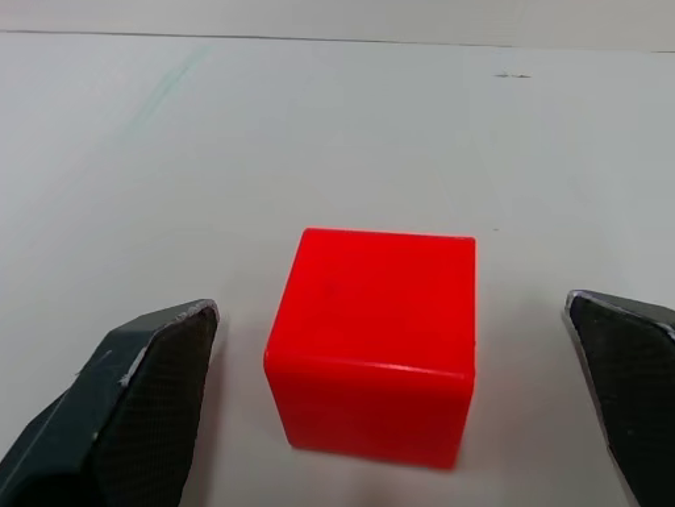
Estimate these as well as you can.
Between the spot at pixel (x=367, y=493) and the red block at (x=373, y=344), what's the distance in millimetres?
Answer: Somewhere around 30mm.
If I'm looking through this camera, how far away is the red block at (x=373, y=344) in millimetres?
Answer: About 75mm from the camera.
Work out how far the spot at pixel (x=283, y=458) is from the camera's viewpoint. (in millimetres)
Answer: 92mm.
Is the camera more than 200mm away from the spot at pixel (x=255, y=468)? Answer yes or no.
Answer: no
How far from the camera would you say the spot at pixel (x=642, y=327) is in millimetres?
Answer: The depth is 74mm.
Of the two, the spot at pixel (x=196, y=73) and the spot at pixel (x=595, y=460), which is closest to the camera?
Answer: The spot at pixel (x=595, y=460) is nearer the lens.
